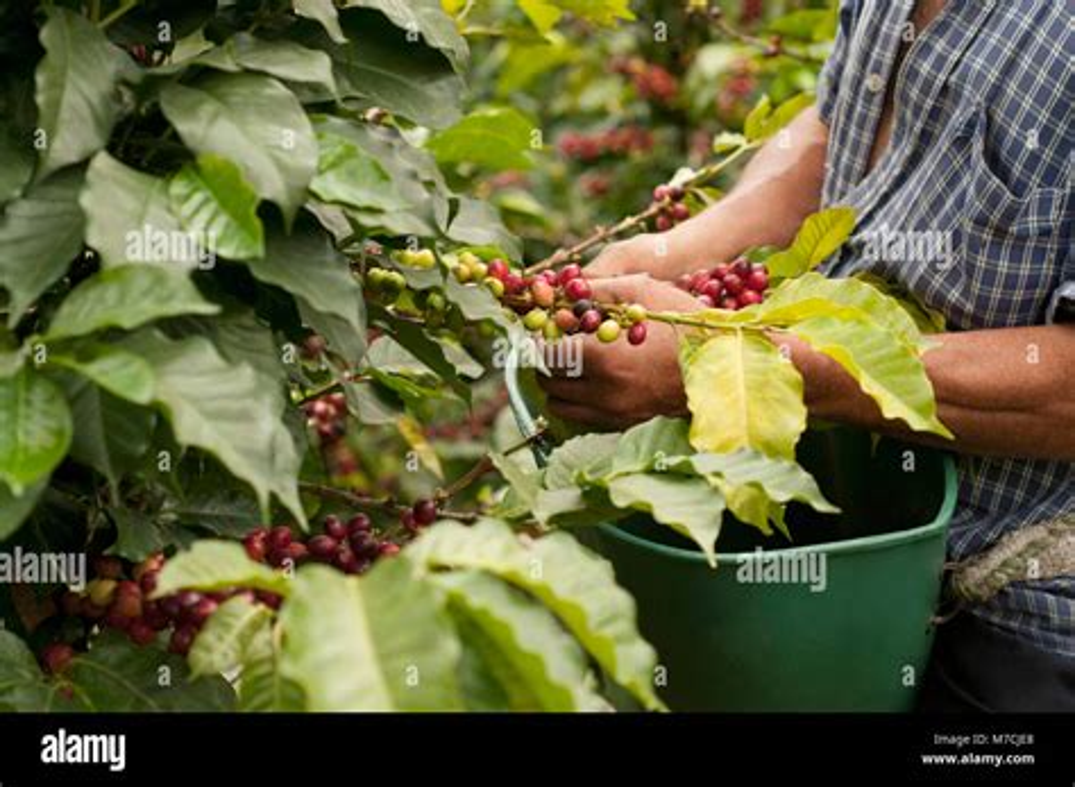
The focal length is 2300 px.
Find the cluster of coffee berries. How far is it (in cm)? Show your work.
Location: (137, 606)
Edge pixels: (64, 613), (277, 597)
Span in the image = √((277 - 64)² + (613 - 597)²) = 214 px
True span ≈ 13.3 cm
Depth = focal length · true span / span in the image = 2300 · 13.3 / 214 = 142.9 cm
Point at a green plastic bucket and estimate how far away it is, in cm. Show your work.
Location: (797, 590)
Edge pixels: (638, 613), (942, 559)
Span in the image = √((942 - 638)² + (613 - 559)²) = 309 px
True span ≈ 20.8 cm
Depth = focal length · true span / span in the image = 2300 · 20.8 / 309 = 154.8 cm
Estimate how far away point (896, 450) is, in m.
1.75
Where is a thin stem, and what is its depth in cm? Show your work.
Location: (638, 216)
Edge pixels: (527, 273), (760, 144)
Span in the image = √((760 - 527)² + (273 - 144)²) = 266 px
True span ≈ 22.4 cm
Depth = focal length · true span / span in the image = 2300 · 22.4 / 266 = 193.7 cm
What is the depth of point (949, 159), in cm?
175.7
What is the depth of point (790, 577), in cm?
151.3
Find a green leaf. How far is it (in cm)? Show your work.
Location: (556, 590)
Edge pixels: (441, 522), (656, 658)
Span in the image = √((656 - 441)² + (658 - 522)²) = 254 px
True span ≈ 14.1 cm
Depth = focal length · true span / span in the image = 2300 · 14.1 / 254 = 127.7 cm
